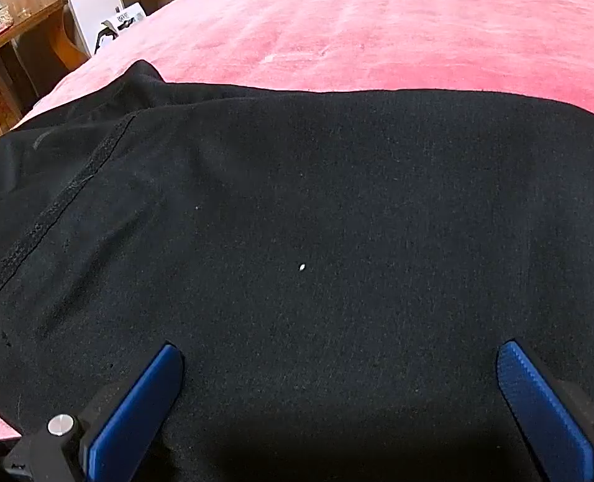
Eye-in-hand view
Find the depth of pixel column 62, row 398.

Roughly 115 mm.

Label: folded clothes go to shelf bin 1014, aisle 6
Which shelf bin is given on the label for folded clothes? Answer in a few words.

Shelf bin 1014

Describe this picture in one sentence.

A black garment lies on a fuzzy pink surface, with two blue gripper fingers reaching in from the bottom corners.

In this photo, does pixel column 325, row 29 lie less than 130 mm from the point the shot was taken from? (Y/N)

N

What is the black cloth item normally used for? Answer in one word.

Wearing

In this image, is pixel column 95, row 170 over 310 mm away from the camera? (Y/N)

N

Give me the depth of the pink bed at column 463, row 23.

I'd say 298 mm.

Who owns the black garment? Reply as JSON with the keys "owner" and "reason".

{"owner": null, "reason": "The photo doesn't show who owns it."}

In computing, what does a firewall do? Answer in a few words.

Filters network traffic

